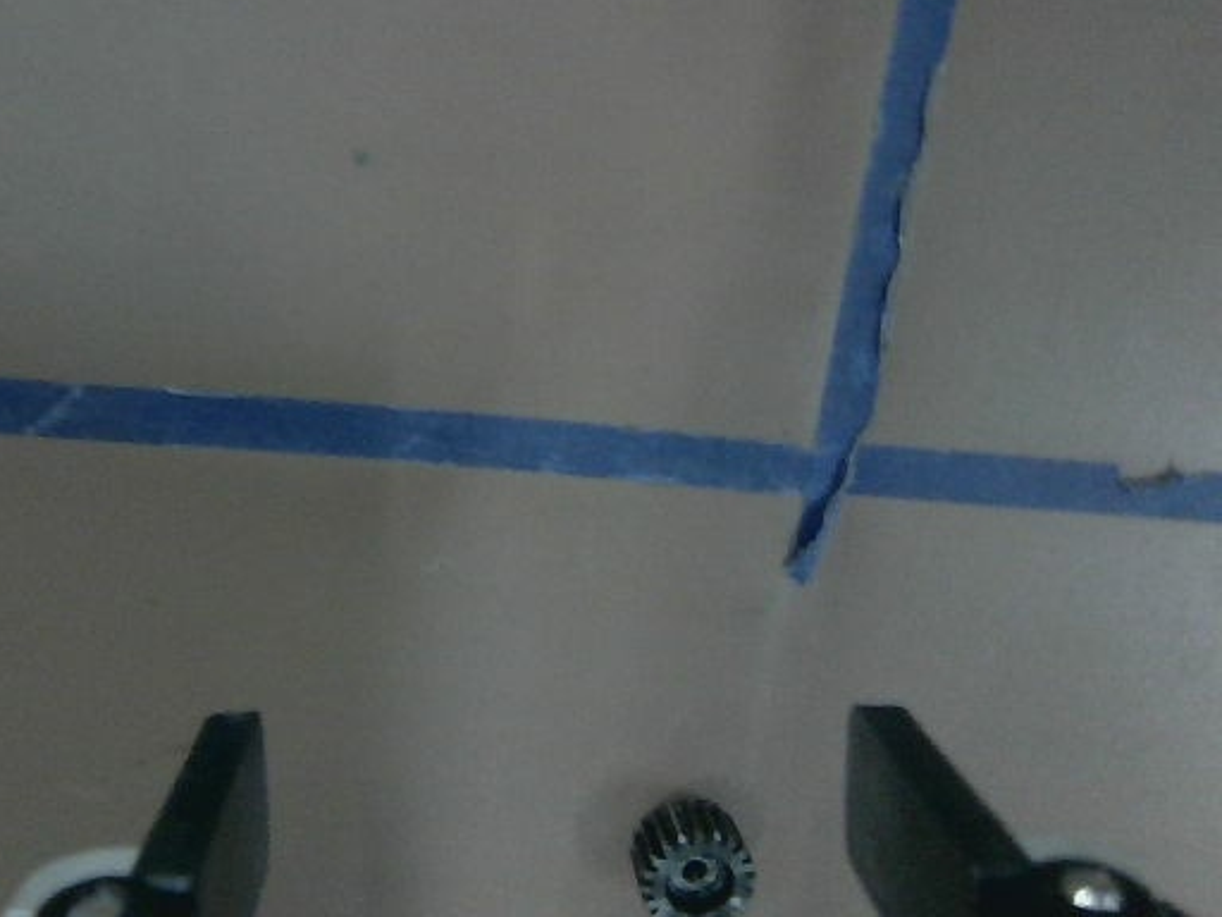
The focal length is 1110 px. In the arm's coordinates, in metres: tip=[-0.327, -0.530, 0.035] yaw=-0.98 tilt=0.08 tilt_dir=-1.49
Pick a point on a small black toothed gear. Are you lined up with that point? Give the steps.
Small black toothed gear: pixel (693, 868)
Going straight down, the gripper lands at: (515, 621)
Offset right in the picture ≈ 0.034 m
Offset up in the picture ≈ -0.050 m
Picture right, in the arm's axes = (cos(yaw), sin(yaw)) = (cos(-0.98), sin(-0.98)) = (0.557, -0.830)
Picture up, in the arm's axes = (-sin(yaw), cos(yaw)) = (0.830, 0.557)
Move = offset right × picture right + offset up × picture up = 0.034 × (0.557, -0.830) + (-0.050) × (0.830, 0.557) = (-0.023, -0.056) m
Target = tip + move = (-0.327, -0.530) + (-0.023, -0.056) = (-0.350, -0.586) m
Length of the move = √((-0.023)² + (-0.056)²) = 0.061 m
Lined up (within 0.02 m)? 0.061 ≥ 0.02, so no
